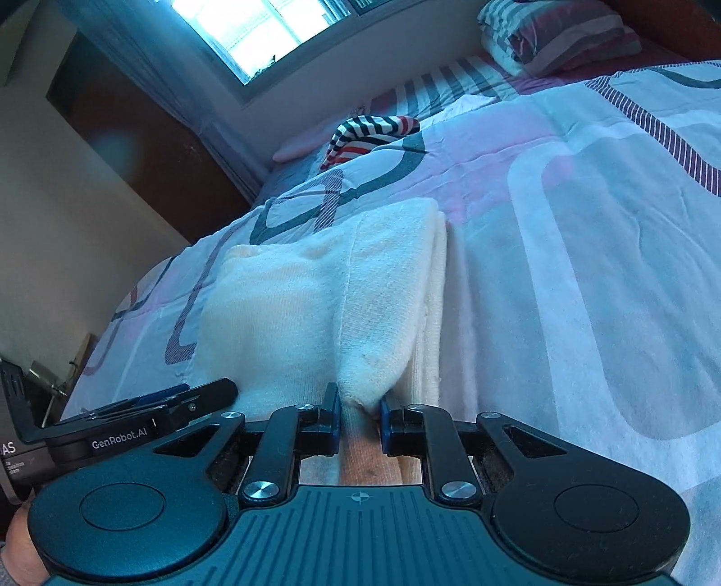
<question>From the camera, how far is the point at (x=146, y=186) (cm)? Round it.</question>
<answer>210 cm</answer>
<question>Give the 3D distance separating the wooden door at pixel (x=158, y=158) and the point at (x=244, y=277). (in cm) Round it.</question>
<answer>238 cm</answer>
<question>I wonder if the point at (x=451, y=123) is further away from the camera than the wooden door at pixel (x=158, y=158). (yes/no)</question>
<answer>no</answer>
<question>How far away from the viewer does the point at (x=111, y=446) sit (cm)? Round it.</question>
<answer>13 cm</answer>
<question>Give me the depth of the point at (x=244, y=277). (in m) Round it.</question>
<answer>0.22 m</answer>
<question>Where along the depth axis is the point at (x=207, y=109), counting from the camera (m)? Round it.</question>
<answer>1.59 m</answer>
